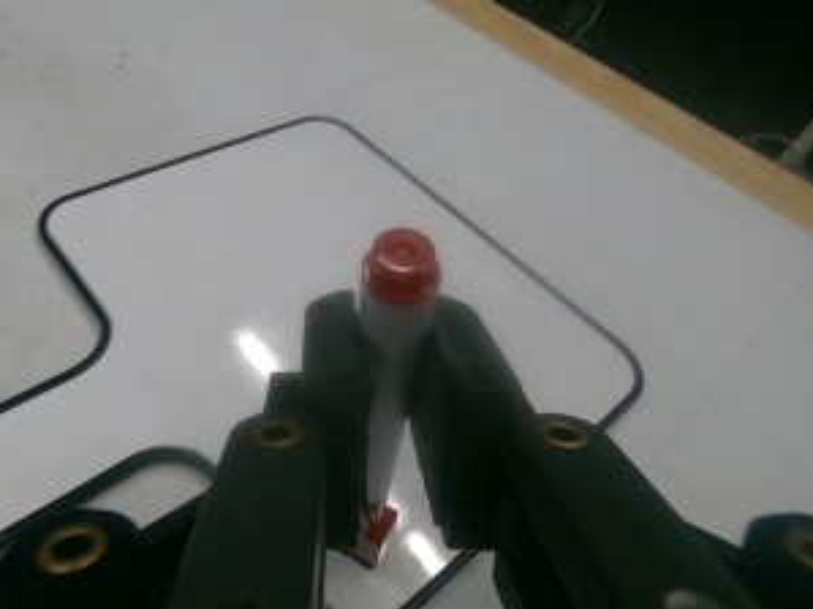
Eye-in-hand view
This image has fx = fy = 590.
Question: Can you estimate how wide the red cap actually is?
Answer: I'd estimate 11 millimetres.

